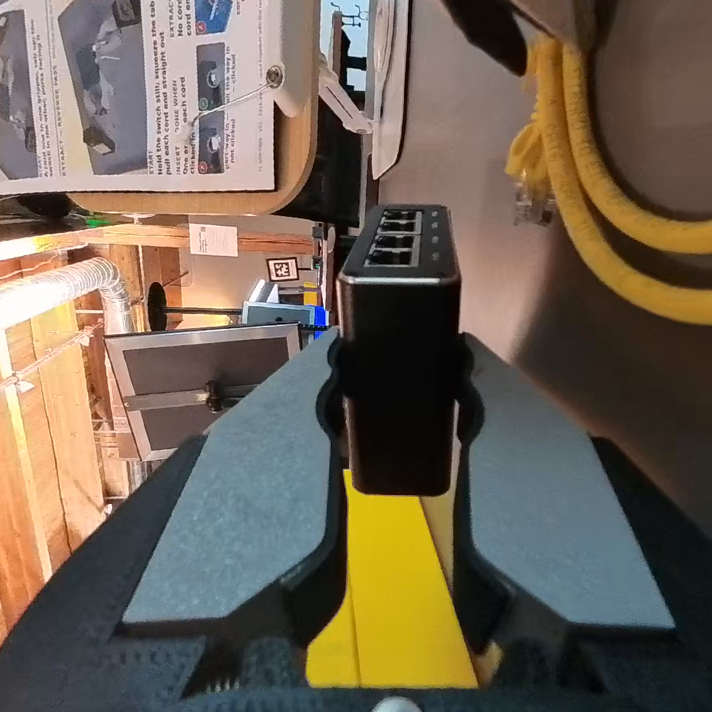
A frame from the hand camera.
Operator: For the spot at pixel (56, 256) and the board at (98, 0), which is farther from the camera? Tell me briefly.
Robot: The spot at pixel (56, 256), by depth.
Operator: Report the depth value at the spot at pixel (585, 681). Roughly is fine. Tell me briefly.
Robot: The spot at pixel (585, 681) sits about 6 cm away.
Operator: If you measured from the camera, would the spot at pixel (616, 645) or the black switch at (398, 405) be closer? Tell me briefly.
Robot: The spot at pixel (616, 645) is closer to the camera.
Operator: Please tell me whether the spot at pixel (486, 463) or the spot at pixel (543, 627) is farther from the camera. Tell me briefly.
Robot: The more distant is the spot at pixel (486, 463).
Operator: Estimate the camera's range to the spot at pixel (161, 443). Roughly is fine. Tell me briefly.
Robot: The camera is 93 cm from the spot at pixel (161, 443).
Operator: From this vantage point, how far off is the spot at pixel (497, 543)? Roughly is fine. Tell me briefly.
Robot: The camera is 7 cm from the spot at pixel (497, 543).
